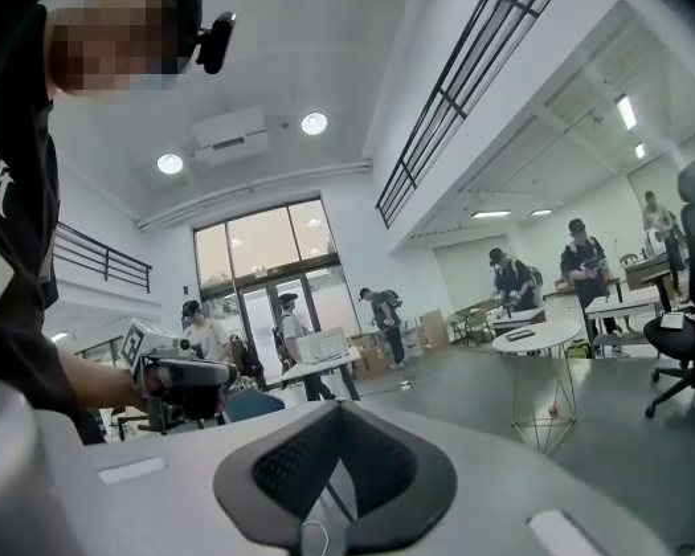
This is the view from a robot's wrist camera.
- depth to point (358,187): 5.17 metres
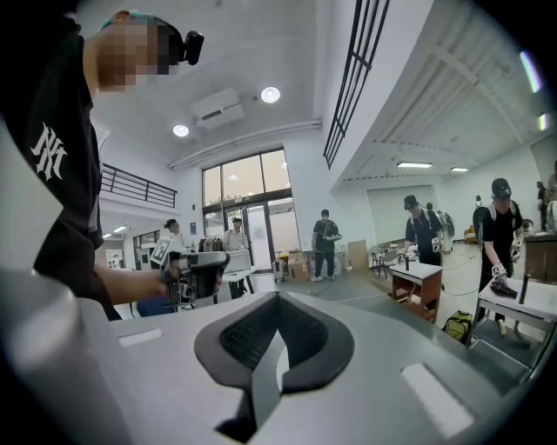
- depth to point (356,212): 3.70 metres
